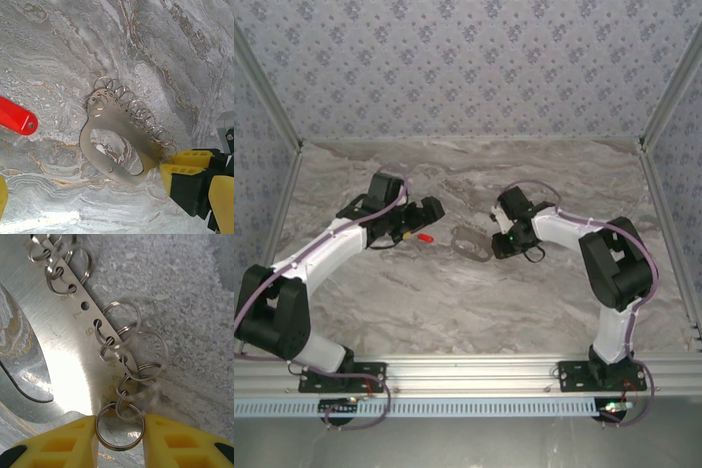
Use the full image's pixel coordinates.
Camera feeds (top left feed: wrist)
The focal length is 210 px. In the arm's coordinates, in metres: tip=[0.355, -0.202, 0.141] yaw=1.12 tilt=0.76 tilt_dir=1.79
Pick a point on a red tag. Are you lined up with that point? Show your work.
Red tag: at (12, 115)
Spot straight below the gripper: (27, 146)
Gap right in the image ≈ -0.016 m
Gap up in the image ≈ 0.030 m
Image right, in the arm's axes = (cos(yaw), sin(yaw)) = (cos(1.12), sin(1.12)) = (0.436, 0.900)
Image up, in the arm's axes = (-sin(yaw), cos(yaw)) = (-0.900, 0.436)
Move = gap right × image right + gap up × image up = -0.016 × (0.436, 0.900) + 0.030 × (-0.900, 0.436) = (-0.034, -0.001) m
Target = tip + move = (0.355, -0.202) + (-0.034, -0.001) = (0.321, -0.203) m
Distance to move = √((-0.034)² + (-0.001)²) = 0.034 m
Lined up (within 0.02 m)? 0.034 ≥ 0.02, so no
